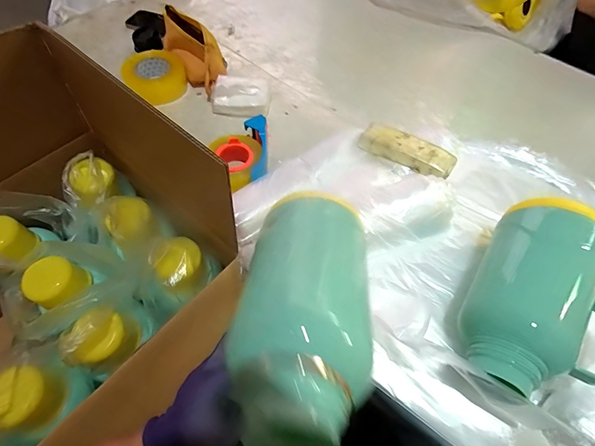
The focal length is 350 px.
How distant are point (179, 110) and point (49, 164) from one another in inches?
11.13

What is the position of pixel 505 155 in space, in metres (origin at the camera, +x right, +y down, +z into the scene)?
(0.391, -0.127, 0.691)

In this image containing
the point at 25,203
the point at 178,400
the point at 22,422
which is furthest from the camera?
the point at 25,203

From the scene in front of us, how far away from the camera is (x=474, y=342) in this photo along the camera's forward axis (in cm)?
44.5

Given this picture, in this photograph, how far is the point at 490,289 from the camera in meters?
0.470

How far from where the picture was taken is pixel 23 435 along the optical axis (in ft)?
1.472

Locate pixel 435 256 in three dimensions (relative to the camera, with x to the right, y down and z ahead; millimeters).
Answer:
(218, 55, 568)

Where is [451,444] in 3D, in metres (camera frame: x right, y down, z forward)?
(0.194, 0.282, 0.444)

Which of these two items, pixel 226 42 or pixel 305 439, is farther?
pixel 226 42

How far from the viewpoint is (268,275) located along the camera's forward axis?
33.1 centimetres

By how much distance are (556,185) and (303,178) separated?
456mm

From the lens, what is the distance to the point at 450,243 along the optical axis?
58.2cm

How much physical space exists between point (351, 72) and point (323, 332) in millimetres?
747

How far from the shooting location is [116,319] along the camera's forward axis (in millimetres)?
489

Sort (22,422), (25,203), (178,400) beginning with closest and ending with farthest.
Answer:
(178,400) → (22,422) → (25,203)

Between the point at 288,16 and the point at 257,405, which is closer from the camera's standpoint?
the point at 257,405

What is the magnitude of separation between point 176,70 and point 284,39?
0.302 metres

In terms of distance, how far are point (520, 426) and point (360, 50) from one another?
33.12 inches

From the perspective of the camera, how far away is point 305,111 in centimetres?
79.4

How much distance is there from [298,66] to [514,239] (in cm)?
62.0

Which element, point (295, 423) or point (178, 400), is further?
point (178, 400)

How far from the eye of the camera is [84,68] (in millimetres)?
595

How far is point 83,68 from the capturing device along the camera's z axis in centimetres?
59.5
